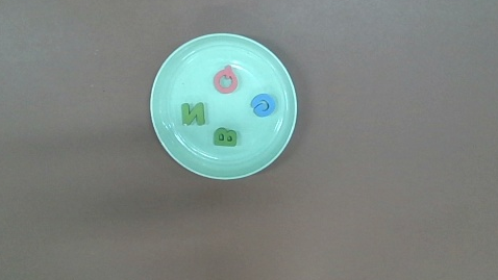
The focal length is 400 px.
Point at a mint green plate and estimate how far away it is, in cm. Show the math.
Location: (223, 96)
Edge pixels: (171, 54), (275, 158)
Size in the image = sqrt((275 - 171)**2 + (158 - 54)**2) = 147 px
Physical size ~ 19.7 cm
Depth = focal length * physical size / size in the image = 400 * 19.7 / 147 = 53.6 cm
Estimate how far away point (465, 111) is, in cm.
56.4
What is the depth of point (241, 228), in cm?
61.0
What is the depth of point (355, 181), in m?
0.59
